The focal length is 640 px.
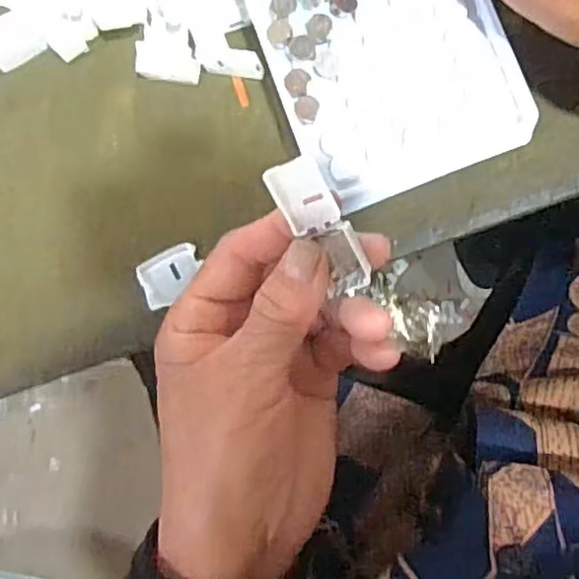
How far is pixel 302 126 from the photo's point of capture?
260mm

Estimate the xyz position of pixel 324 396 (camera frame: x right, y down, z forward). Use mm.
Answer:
(15, 43, 265)

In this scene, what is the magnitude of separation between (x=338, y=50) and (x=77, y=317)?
0.166 meters

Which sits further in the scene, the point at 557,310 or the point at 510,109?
the point at 557,310

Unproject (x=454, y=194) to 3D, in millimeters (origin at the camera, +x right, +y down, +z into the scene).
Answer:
(73, -42, 276)

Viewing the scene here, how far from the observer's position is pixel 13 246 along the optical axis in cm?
30.8

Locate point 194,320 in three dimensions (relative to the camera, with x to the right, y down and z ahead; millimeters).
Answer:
(-35, 11, 250)

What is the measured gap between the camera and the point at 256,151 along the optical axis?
29.2 cm

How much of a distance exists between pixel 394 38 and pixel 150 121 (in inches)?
4.68

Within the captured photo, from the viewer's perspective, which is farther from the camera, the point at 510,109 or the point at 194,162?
the point at 194,162

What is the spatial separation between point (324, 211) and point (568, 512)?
15.3 cm

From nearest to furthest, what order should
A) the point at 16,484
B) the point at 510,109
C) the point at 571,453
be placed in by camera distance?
the point at 510,109 → the point at 571,453 → the point at 16,484

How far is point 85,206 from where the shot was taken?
0.302m

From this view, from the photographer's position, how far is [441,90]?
25.8 centimetres

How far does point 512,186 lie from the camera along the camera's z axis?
272mm

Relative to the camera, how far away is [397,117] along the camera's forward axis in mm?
261

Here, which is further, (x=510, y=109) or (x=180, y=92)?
(x=180, y=92)

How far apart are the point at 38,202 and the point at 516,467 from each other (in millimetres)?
242

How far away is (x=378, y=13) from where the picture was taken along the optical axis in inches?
10.12

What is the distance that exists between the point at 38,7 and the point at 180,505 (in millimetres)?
225

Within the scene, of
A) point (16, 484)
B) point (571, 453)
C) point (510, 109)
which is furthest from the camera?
point (16, 484)

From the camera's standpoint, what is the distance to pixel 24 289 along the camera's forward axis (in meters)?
0.306

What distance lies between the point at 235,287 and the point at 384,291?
0.252 ft
